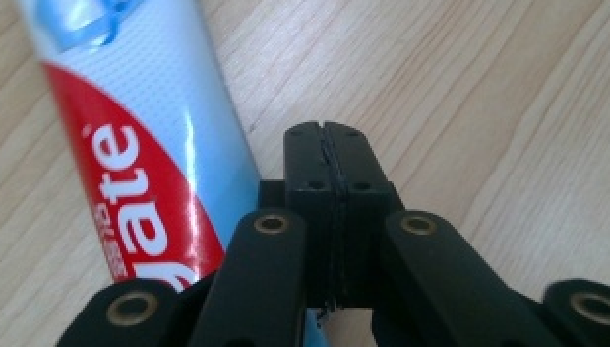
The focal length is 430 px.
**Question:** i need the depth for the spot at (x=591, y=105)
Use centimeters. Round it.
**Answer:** Somewhere near 14 centimeters.

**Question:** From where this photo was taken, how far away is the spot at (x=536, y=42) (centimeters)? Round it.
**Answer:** Approximately 14 centimeters.

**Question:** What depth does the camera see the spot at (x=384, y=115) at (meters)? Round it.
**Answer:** The camera is 0.13 meters from the spot at (x=384, y=115).

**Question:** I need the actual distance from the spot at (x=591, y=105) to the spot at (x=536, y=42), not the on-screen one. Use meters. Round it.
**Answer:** Around 0.03 meters.

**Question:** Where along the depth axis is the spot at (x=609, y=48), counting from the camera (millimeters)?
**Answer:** Approximately 147 millimeters.

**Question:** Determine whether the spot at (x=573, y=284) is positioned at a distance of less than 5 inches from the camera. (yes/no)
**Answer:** yes

